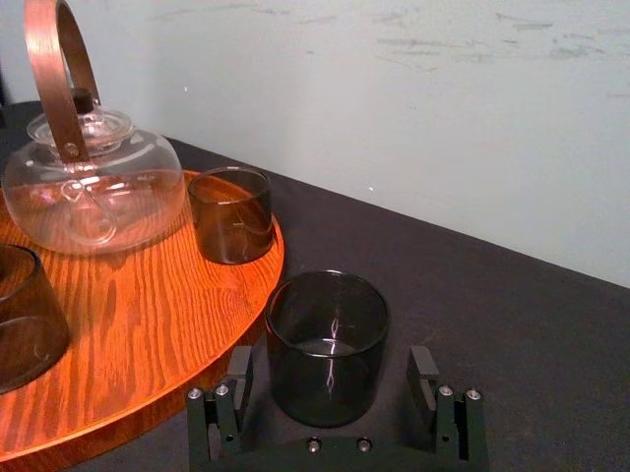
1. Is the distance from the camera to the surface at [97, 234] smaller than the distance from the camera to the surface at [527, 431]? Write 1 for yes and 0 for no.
0
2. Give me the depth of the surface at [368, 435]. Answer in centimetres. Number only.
20.3
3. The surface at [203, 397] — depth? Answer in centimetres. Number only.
15.0
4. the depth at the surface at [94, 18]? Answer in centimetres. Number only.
56.1
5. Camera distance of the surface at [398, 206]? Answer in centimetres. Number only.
41.1
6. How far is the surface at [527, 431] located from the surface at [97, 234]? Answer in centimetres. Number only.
31.4
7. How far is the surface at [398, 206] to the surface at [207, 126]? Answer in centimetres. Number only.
28.8
